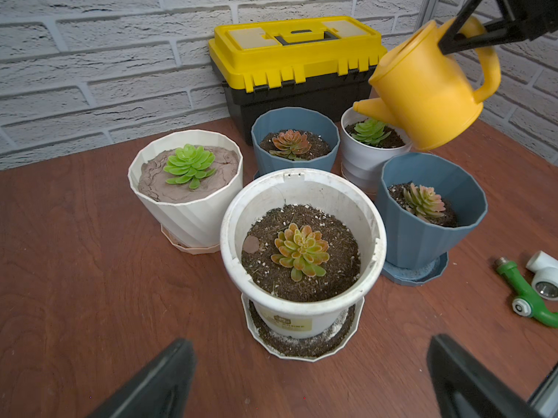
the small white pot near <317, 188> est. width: 16.3 centimeters
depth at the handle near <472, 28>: 27.4 centimeters
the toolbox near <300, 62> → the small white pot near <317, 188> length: 29.0 centimeters
